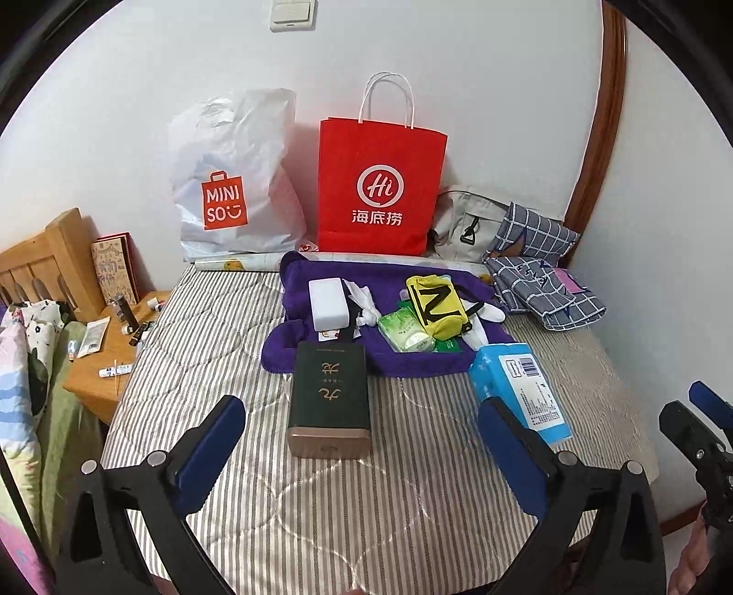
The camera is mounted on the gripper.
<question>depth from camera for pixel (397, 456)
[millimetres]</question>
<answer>289 mm</answer>
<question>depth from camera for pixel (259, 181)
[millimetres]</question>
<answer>398 mm</answer>
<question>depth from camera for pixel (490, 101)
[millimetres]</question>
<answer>439 mm</answer>
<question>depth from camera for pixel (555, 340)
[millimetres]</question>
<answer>459 mm</answer>
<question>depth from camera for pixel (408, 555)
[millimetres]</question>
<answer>206 mm</answer>
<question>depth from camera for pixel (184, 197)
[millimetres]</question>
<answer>411 mm</answer>
